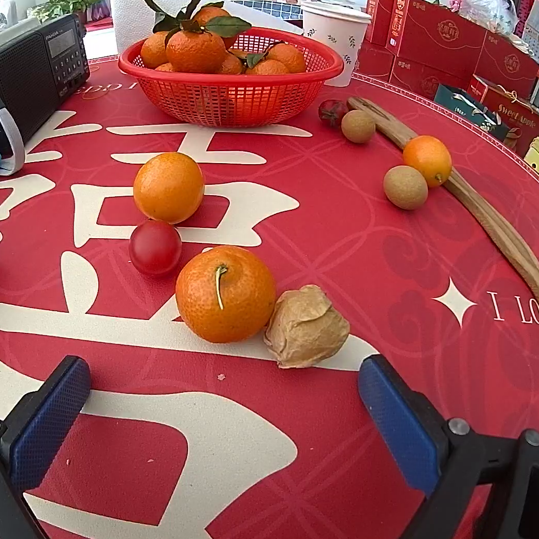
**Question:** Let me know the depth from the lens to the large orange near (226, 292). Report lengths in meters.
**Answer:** It's 0.100 m away.

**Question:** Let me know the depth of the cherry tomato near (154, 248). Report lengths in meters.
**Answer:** It's 0.125 m away.

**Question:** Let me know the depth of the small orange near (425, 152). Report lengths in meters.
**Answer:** It's 0.158 m away.

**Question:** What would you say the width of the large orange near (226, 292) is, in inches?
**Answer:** About 1.3 in, judging by the image.

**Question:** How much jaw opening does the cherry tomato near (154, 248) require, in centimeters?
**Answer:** That'd be about 2.2 cm.

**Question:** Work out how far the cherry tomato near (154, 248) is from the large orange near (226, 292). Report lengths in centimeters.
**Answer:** 4.2 cm

